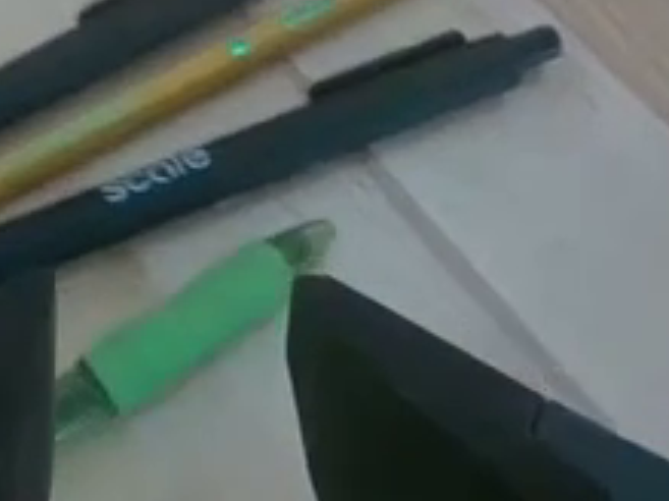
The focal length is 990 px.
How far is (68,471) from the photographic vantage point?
0.152 m

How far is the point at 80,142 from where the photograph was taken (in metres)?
0.164

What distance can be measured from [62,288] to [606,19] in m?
0.109

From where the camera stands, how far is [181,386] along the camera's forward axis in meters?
0.159

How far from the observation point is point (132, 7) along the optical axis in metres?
0.170

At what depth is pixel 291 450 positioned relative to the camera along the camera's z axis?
0.160m

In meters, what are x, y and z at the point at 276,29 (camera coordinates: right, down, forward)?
(-0.010, -0.039, 0.176)

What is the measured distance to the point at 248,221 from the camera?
170 millimetres

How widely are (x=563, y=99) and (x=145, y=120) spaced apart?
0.073m

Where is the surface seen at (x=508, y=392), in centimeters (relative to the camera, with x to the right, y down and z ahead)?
(1.3, 1.1, 8.4)

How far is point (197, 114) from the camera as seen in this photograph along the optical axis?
0.174m

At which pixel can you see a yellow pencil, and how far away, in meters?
[53, 151], 0.163 meters

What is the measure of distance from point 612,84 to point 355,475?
117 millimetres

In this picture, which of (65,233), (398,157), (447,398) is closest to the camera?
(447,398)

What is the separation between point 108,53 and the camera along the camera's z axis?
0.168 metres

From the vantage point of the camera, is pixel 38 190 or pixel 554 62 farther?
pixel 554 62

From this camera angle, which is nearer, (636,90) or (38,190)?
(38,190)
